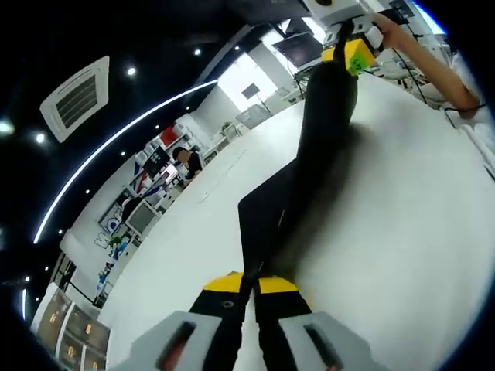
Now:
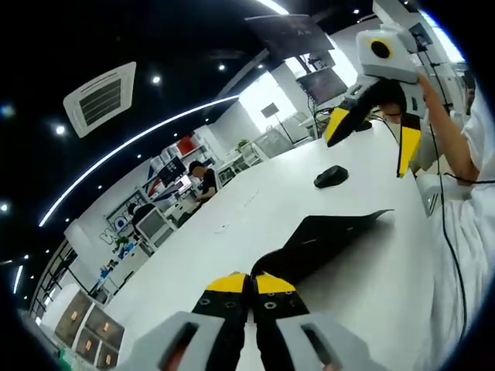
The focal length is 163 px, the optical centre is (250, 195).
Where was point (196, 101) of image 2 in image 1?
[174, 90]
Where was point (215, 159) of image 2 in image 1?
[200, 146]
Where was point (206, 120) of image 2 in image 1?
[187, 108]
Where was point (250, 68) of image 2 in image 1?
[226, 50]
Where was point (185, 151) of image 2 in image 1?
[168, 142]
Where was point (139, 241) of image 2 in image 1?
[132, 238]
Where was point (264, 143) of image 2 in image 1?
[245, 117]
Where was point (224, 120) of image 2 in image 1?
[205, 106]
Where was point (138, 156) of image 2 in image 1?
[122, 153]
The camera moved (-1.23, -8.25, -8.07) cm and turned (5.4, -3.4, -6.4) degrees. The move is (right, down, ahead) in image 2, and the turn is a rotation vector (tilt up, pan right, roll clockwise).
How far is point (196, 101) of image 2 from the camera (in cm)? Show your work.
Same point in image 1: (174, 90)
Lens distortion: too large to triangulate
Estimated depth ≈ 394.1 cm
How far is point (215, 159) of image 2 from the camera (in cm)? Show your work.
Same point in image 1: (200, 146)
Lens distortion: small
With the camera's turn undone = (200, 146) rotated by (-5.4, 3.4, 6.4) degrees = (216, 158)
Shift in x = 216 - 215 = 1 px, too small to triangulate
Estimated depth ≈ 578.1 cm
